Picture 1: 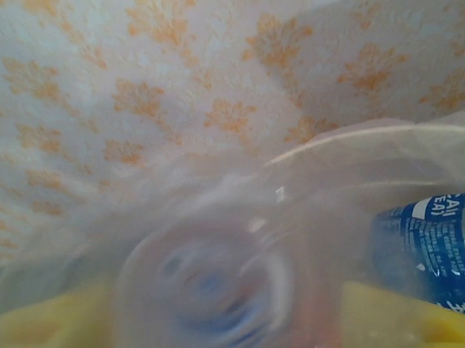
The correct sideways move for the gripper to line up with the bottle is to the right.
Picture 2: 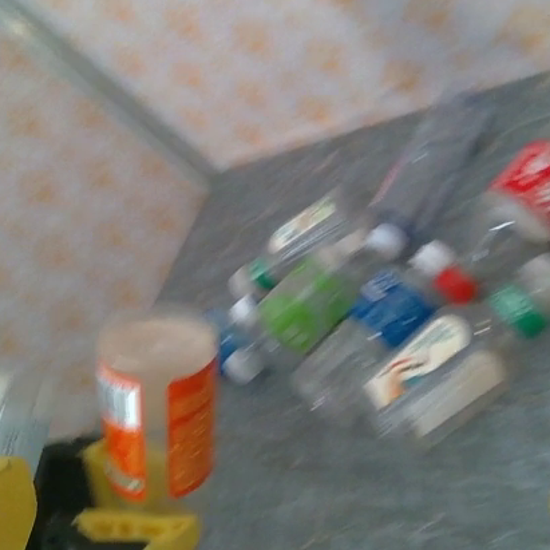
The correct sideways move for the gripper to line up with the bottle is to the left.
